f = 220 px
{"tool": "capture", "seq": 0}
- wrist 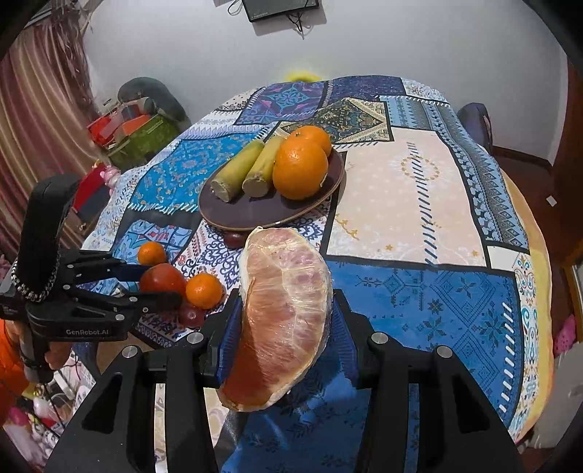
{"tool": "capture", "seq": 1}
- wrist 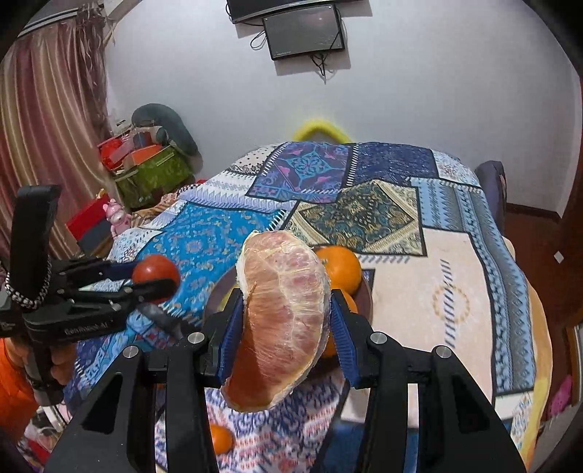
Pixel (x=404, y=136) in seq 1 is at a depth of 41 inches.
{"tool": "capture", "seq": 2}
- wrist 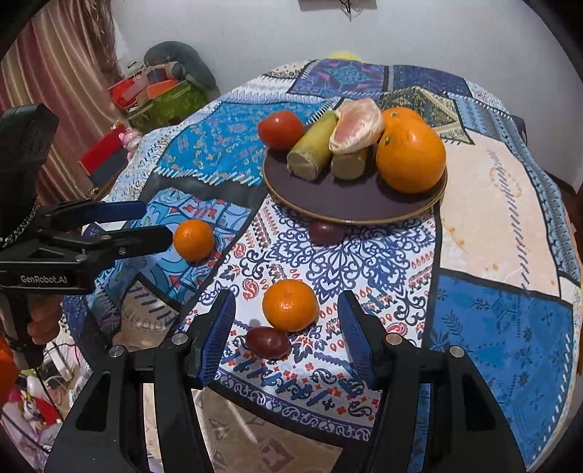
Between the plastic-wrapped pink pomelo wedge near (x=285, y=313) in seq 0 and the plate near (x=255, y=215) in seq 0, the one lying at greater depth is the plate.
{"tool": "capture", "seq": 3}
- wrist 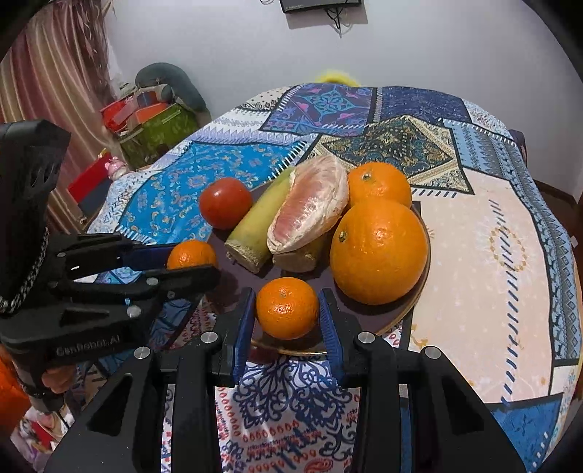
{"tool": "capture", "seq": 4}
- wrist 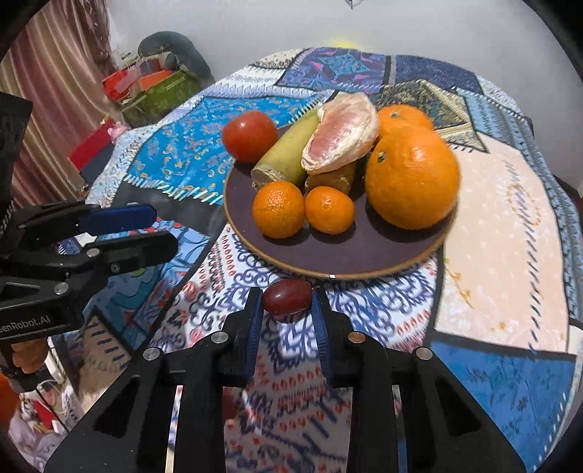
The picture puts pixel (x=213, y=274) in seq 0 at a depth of 9 inches.
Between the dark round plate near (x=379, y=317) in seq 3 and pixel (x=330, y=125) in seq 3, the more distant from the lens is pixel (x=330, y=125) in seq 3.
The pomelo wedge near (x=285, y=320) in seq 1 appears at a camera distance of 4 inches.
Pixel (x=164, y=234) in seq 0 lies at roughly 11 inches from the camera.
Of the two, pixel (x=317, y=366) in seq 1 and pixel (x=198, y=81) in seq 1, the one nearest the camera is pixel (x=317, y=366) in seq 1.
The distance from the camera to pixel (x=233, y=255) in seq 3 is 7 inches.
